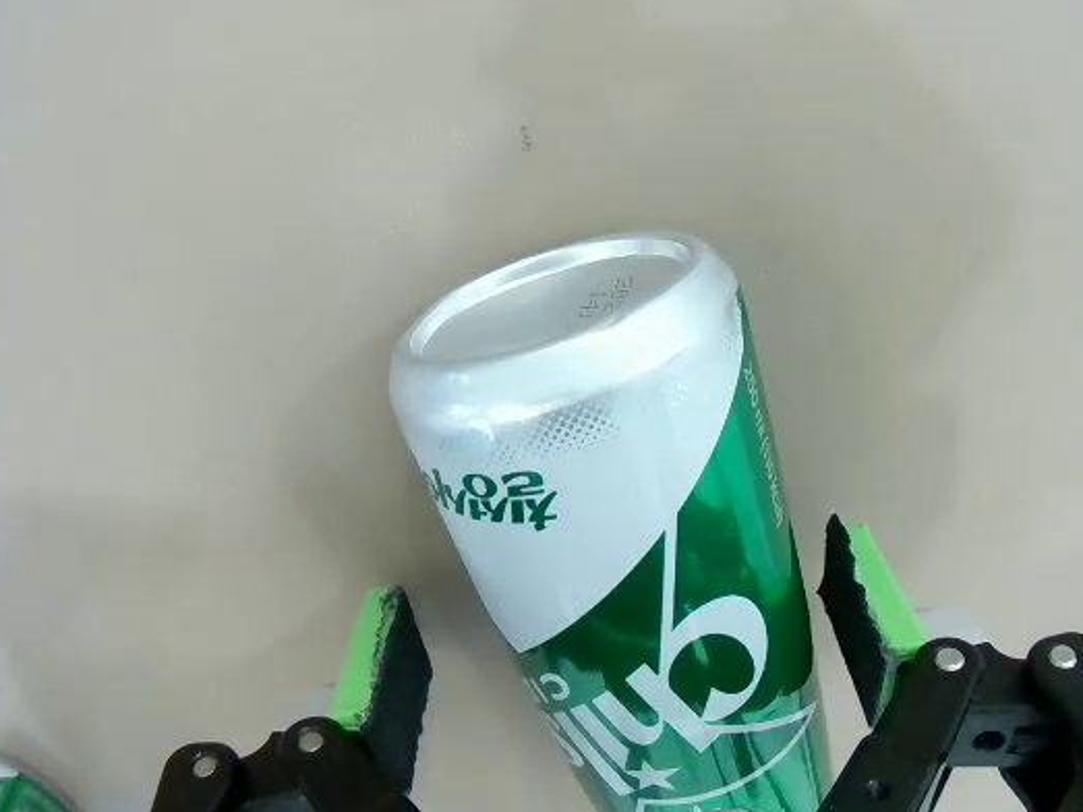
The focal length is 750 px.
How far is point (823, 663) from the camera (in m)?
0.176
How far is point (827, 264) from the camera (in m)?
0.139
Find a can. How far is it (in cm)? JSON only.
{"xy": [578, 392], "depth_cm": 9.3}
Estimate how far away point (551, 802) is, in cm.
18.7
